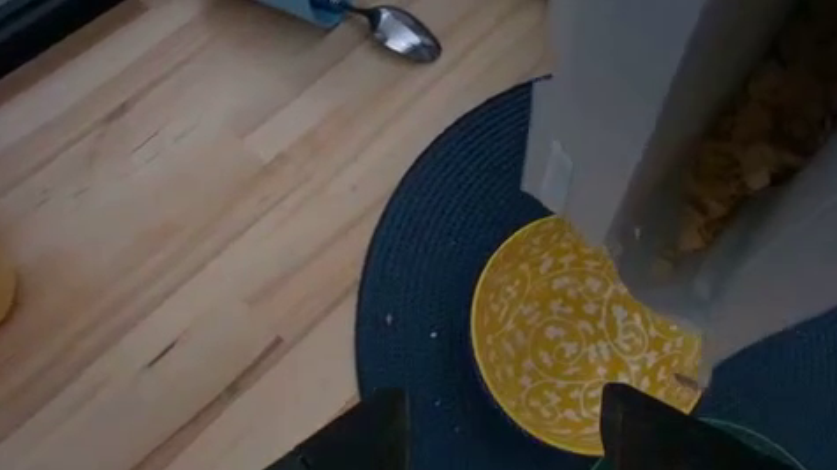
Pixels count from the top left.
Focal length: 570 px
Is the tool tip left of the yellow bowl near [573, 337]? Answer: Yes
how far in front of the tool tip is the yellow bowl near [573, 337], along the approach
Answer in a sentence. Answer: Counting only the direction the gripper points, the yellow bowl near [573, 337] is ahead of the jaw tips by 18.0 cm.
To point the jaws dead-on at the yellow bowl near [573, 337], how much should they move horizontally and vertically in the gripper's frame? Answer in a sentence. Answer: It's 4.8 cm right and 5.7 cm down in the gripper's frame.
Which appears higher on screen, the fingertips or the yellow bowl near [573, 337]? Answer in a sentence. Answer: The yellow bowl near [573, 337] is higher in the picture.
